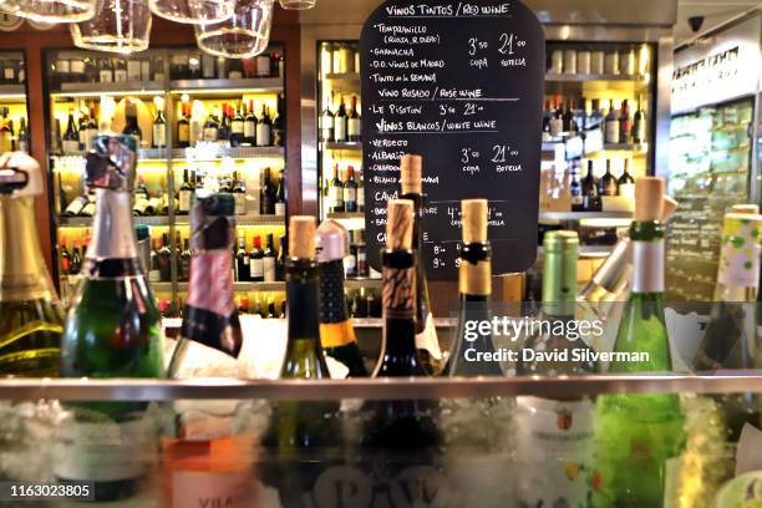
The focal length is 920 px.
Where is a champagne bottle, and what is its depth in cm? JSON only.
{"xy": [111, 335], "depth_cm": 77.0}
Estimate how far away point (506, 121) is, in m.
1.087
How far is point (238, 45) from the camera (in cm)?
97.9
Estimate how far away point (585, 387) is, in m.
0.690
